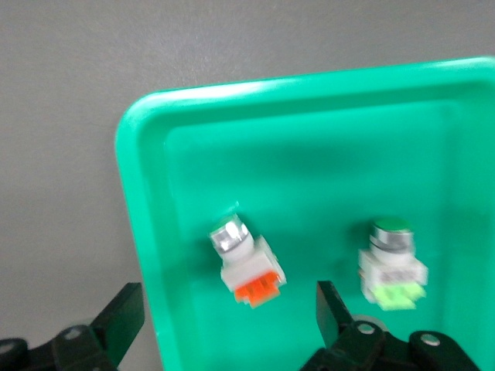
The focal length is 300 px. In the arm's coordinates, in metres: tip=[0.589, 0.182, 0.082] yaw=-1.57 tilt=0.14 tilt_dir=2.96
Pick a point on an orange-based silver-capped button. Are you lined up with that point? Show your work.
Orange-based silver-capped button: pixel (245, 263)
Where the gripper would land: (237, 260)
Offset right in the picture ≈ 0.006 m
Offset up in the picture ≈ -0.001 m
Picture right, in the arm's axes = (cos(yaw), sin(yaw)) = (cos(-1.57), sin(-1.57)) = (0.001, -1.000)
Picture up, in the arm's axes = (-sin(yaw), cos(yaw)) = (1.000, 0.001)
Move = offset right × picture right + offset up × picture up = 0.006 × (0.001, -1.000) + (-0.001) × (1.000, 0.001) = (-0.001, -0.006) m
Goal = tip + move = (0.589, 0.182) + (-0.001, -0.006) = (0.588, 0.176) m
Length of the move = √((-0.001)² + (-0.006)²) = 0.006 m
Lined up (within 0.02 m)? 0.006 < 0.02, so yes
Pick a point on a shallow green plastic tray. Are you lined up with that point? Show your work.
Shallow green plastic tray: pixel (146, 232)
Where the gripper would land: (237, 260)
Offset right in the picture ≈ -0.063 m
Offset up in the picture ≈ 0.022 m
Picture right, in the arm's axes = (cos(yaw), sin(yaw)) = (cos(-1.57), sin(-1.57)) = (0.001, -1.000)
Picture up, in the arm's axes = (-sin(yaw), cos(yaw)) = (1.000, 0.001)
Move = offset right × picture right + offset up × picture up = -0.063 × (0.001, -1.000) + 0.022 × (1.000, 0.001) = (0.022, 0.063) m
Goal = tip + move = (0.589, 0.182) + (0.022, 0.063) = (0.611, 0.245) m
Length of the move = √(0.022² + 0.063²) = 0.067 m
Lined up (within 0.02 m)? 0.067 ≥ 0.02, so no
